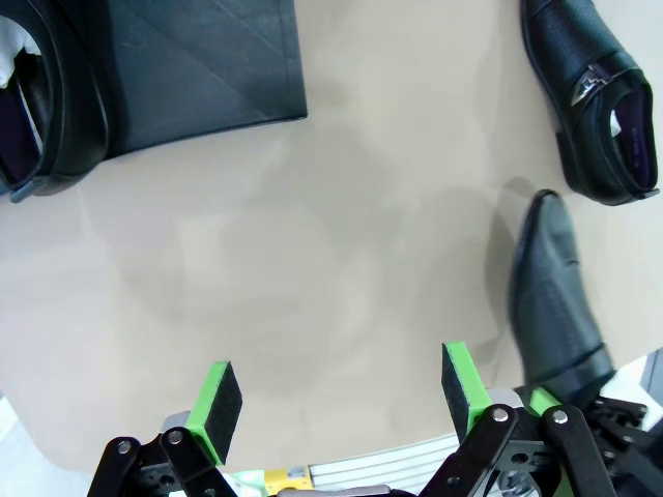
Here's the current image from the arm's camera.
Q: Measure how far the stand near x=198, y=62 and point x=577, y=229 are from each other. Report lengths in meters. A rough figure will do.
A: 0.40
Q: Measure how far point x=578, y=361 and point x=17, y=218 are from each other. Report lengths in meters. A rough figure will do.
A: 0.56
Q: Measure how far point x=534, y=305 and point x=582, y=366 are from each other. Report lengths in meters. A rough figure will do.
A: 0.07
